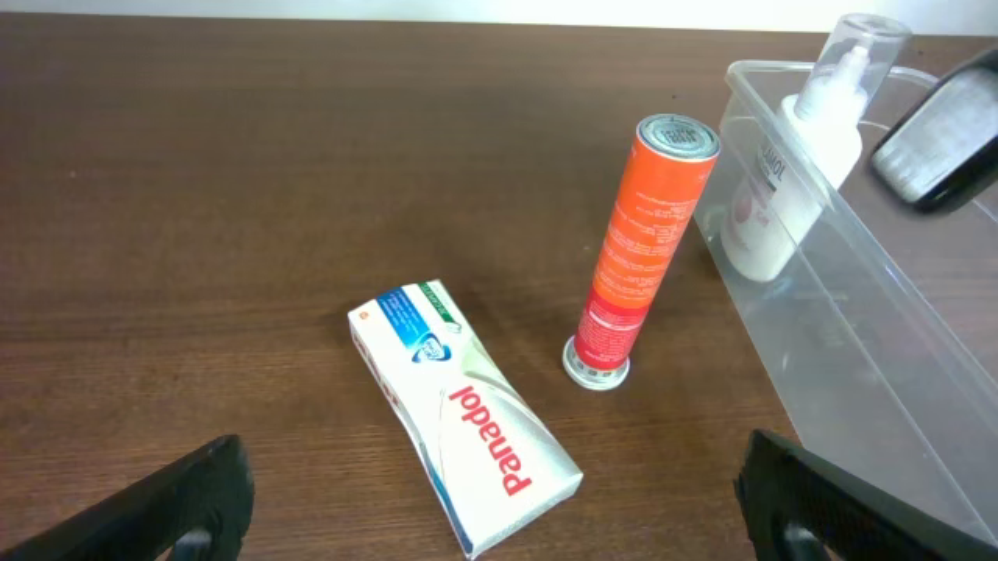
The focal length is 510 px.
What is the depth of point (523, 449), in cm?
20.2
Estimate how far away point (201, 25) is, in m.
0.510
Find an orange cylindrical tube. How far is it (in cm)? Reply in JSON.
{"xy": [677, 145], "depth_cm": 16.0}
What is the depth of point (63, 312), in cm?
26.5
